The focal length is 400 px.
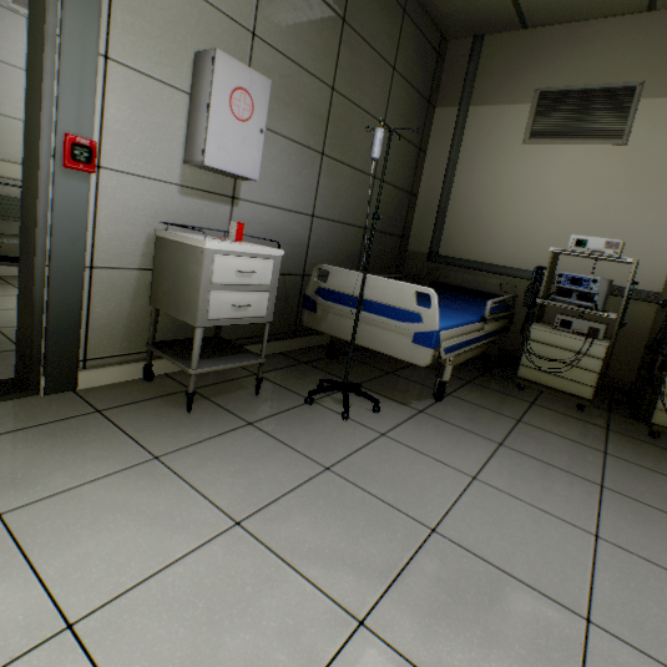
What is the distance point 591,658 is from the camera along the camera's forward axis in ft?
3.70

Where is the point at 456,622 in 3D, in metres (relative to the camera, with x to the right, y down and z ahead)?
(0.35, 0.80, 1.17)

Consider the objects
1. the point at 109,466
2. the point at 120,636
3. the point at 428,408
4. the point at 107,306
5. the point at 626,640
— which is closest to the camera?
the point at 120,636

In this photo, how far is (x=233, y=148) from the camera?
2.22 m

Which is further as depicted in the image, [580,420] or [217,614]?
[580,420]

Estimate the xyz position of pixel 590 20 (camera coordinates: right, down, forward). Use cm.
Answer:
(233, -285, 340)

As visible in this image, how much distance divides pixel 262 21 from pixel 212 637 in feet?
9.71

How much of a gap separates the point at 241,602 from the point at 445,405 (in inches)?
76.6

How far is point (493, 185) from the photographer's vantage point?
159 inches

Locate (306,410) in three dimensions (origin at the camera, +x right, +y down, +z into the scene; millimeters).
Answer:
(-155, 434, 2321)

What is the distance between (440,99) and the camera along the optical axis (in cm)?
426

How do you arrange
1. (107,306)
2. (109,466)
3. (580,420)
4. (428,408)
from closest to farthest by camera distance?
(109,466)
(107,306)
(428,408)
(580,420)

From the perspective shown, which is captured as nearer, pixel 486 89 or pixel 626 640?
pixel 626 640

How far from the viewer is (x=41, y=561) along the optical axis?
1.14 metres

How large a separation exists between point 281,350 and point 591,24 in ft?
13.3

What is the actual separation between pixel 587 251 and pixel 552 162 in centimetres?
124

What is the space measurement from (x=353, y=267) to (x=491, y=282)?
4.82 feet

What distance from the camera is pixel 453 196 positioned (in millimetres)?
4295

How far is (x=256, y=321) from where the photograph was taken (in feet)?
7.28

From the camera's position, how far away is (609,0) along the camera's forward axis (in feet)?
10.2

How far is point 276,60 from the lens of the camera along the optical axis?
249cm

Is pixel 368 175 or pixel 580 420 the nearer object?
pixel 580 420

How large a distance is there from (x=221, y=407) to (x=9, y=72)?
169 inches
